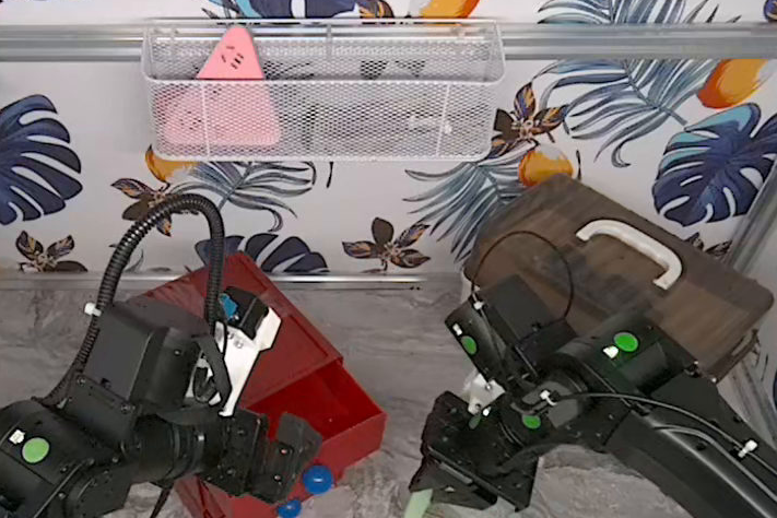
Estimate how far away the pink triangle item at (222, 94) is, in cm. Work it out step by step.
Edge pixels: (222, 39), (222, 148)
Actual span ≈ 11.6 cm
Span in pixels = 148 - 39 = 109 px
Focal length ≈ 820 px
Distance from the camera = focal length × actual span / span in pixels = 820 × 11.6 / 109 = 87.3 cm
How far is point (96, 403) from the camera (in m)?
0.51
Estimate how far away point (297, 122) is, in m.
0.98
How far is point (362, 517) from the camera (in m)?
0.99
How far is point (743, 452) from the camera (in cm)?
48.3
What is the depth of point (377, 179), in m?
1.15
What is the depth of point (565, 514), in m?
0.99
